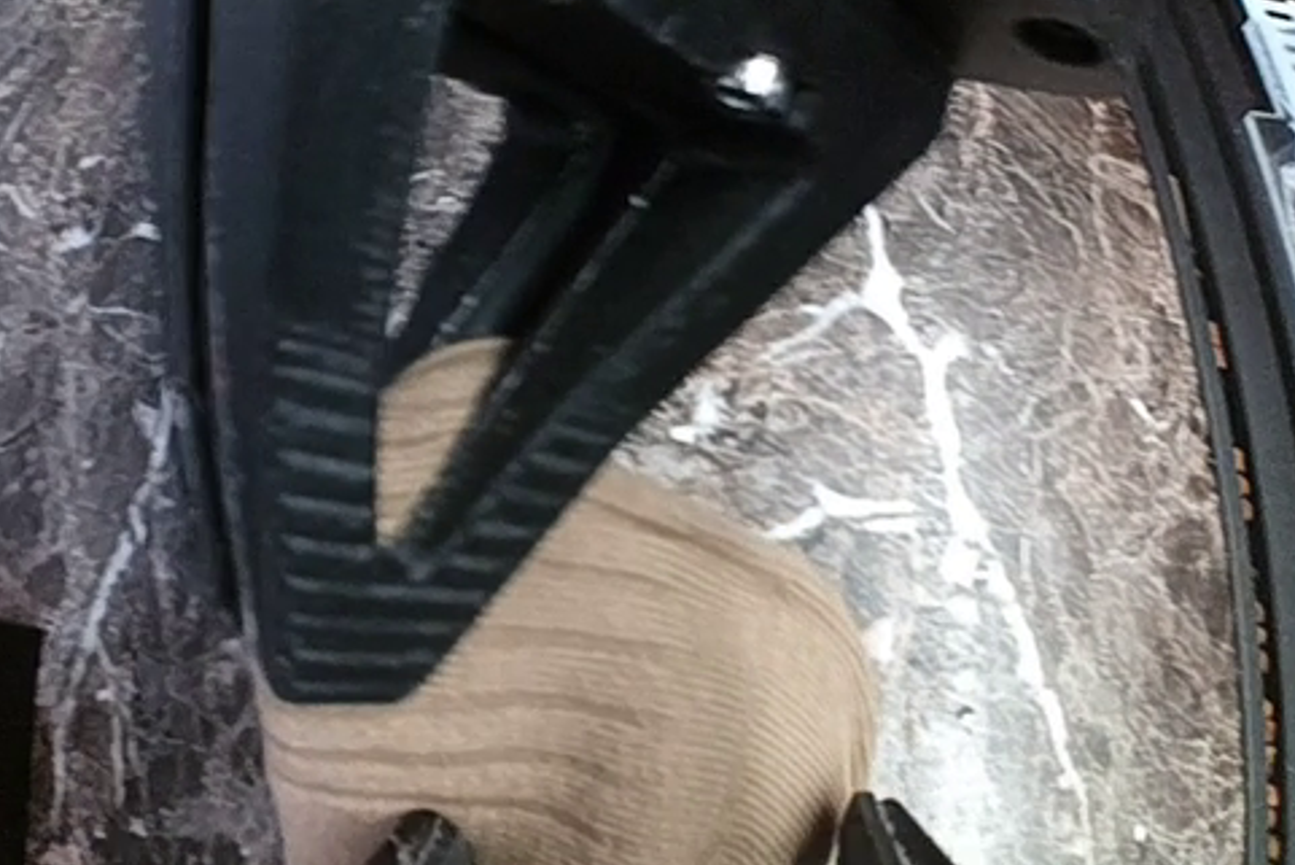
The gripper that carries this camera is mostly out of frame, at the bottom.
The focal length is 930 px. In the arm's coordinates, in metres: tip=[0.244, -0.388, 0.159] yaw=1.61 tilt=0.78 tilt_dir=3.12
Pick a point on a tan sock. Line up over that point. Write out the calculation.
Tan sock: pixel (642, 739)
Where the gripper would land: (657, 850)
Gap right in the picture ≈ -0.001 m
Gap up in the picture ≈ 0.013 m
Picture right, in the arm's axes = (cos(yaw), sin(yaw)) = (cos(1.61), sin(1.61)) = (-0.039, 0.999)
Picture up, in the arm's axes = (-sin(yaw), cos(yaw)) = (-0.999, -0.039)
Move = gap right × picture right + gap up × picture up = -0.001 × (-0.039, 0.999) + 0.013 × (-0.999, -0.039) = (-0.013, -0.002) m
Target = tip + move = (0.244, -0.388) + (-0.013, -0.002) = (0.231, -0.390) m
Distance to move = √((-0.013)² + (-0.002)²) = 0.013 m
Lined up already (within 0.02 m)? 0.013 < 0.02, so yes
